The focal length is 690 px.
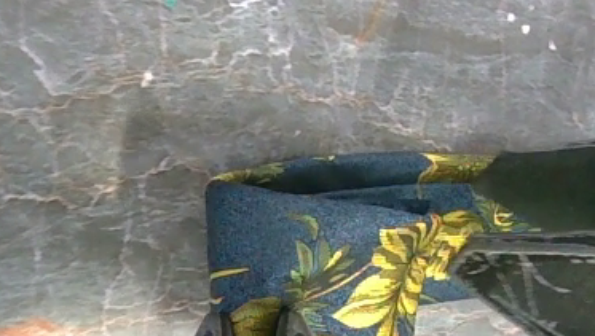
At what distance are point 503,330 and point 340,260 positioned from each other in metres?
0.121

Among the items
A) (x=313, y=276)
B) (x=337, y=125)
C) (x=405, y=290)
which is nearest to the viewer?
(x=313, y=276)

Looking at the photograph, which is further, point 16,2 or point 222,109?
point 222,109

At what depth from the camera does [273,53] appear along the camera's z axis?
0.581 ft

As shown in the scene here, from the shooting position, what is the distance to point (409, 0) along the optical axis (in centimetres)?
19.6

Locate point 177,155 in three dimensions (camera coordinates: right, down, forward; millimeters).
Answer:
(-29, -3, 168)

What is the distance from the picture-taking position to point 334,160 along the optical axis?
180 mm

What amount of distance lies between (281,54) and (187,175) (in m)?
0.039

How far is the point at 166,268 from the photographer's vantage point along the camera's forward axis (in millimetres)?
171

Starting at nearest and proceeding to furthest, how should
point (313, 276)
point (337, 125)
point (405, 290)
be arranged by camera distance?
point (313, 276), point (405, 290), point (337, 125)

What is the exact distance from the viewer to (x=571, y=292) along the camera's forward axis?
6.20 inches

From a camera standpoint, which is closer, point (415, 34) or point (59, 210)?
point (59, 210)

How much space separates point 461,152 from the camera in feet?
0.706

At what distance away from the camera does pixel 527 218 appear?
0.200 metres

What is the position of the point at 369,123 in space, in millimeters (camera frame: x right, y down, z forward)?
(20, -12, 196)

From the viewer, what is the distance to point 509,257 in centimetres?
16.0

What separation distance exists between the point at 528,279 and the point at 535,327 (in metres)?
0.015

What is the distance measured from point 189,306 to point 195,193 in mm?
30

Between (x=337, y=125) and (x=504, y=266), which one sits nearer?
(x=504, y=266)

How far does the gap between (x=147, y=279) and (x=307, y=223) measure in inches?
2.08

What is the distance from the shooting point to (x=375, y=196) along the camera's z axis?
6.99 inches

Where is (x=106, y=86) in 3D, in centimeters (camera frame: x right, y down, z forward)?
(-4.3, -1.8, 15.7)

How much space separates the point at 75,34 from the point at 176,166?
38mm
